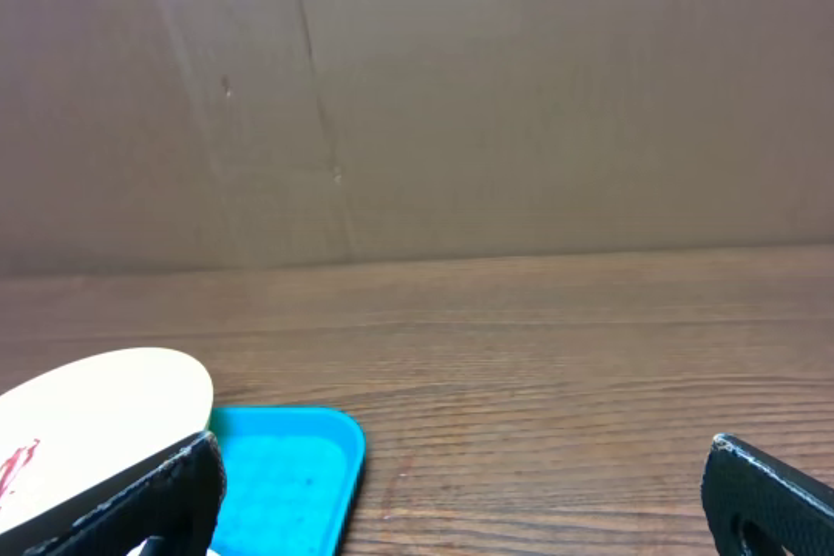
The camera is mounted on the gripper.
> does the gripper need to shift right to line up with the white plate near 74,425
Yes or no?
No.
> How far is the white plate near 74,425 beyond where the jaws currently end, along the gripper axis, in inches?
8 in in the pointing direction.
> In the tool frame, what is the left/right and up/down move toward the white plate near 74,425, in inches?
It's 11 in left and 7 in down in the gripper's frame.
